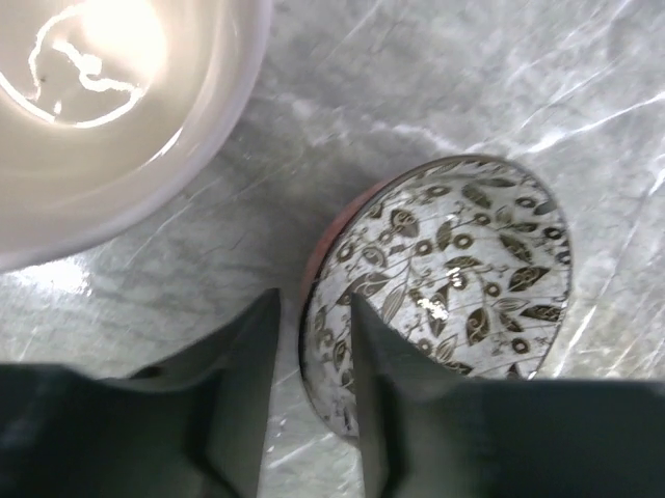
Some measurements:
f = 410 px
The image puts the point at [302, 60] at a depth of 15.8cm.
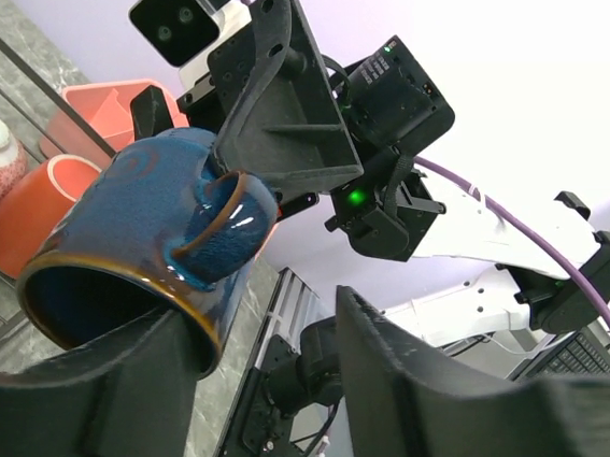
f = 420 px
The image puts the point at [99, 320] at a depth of 13.8cm.
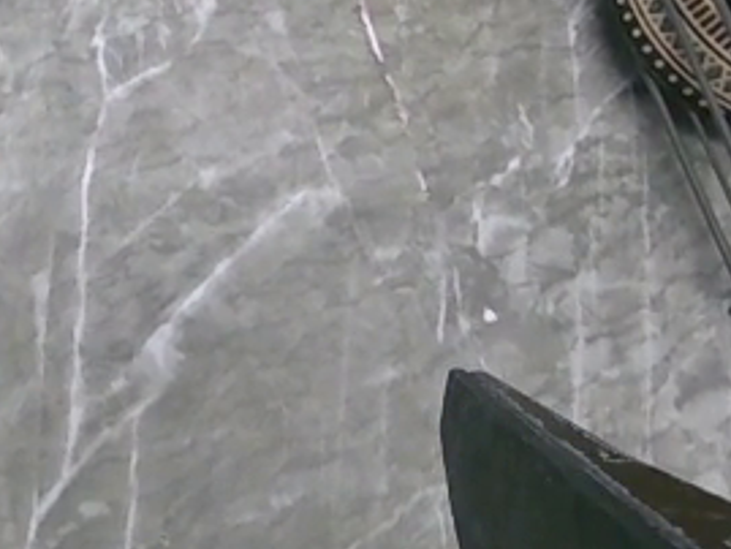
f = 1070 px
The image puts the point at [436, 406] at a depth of 37.2cm.
